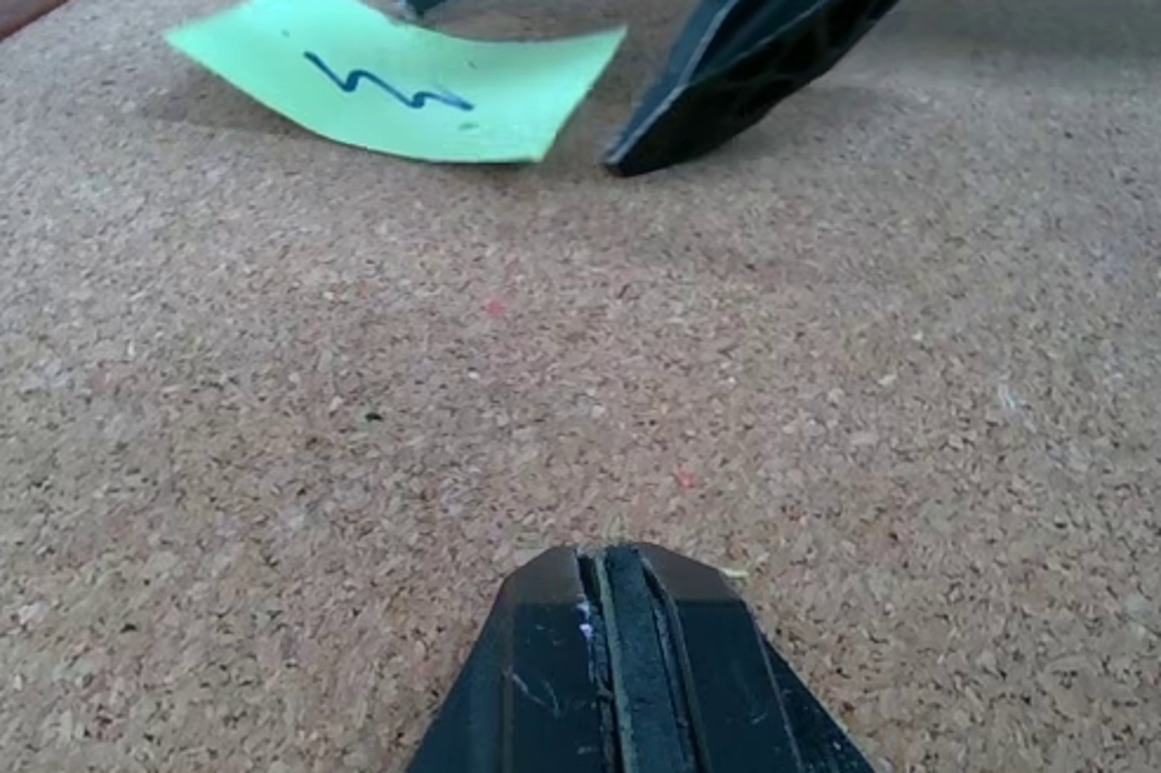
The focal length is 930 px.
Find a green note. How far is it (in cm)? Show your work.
Location: (380, 83)
Opposite edges: (176, 30), (574, 104)
Size in pixels = √((574 - 176)² + (104 - 30)²) = 405 px
Physical size ≈ 8.3 cm
Distance from the camera = focal length × physical size / size in pixels = 930 × 8.3 / 405 = 19.1 cm
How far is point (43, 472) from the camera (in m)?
0.12
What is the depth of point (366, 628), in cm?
10.7
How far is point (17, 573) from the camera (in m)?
0.11
